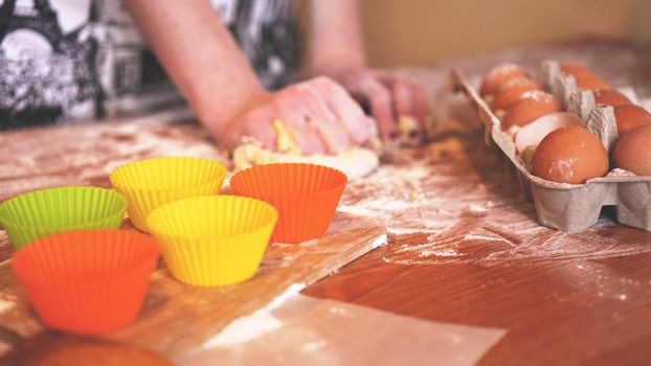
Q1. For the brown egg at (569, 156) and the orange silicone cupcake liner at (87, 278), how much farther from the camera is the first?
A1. 9.1 cm

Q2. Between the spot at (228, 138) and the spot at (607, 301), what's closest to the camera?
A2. the spot at (607, 301)

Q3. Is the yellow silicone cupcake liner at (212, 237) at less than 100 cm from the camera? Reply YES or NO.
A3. YES

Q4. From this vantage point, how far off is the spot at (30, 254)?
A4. 51.6 cm

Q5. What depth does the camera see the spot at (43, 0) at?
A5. 88.3 cm

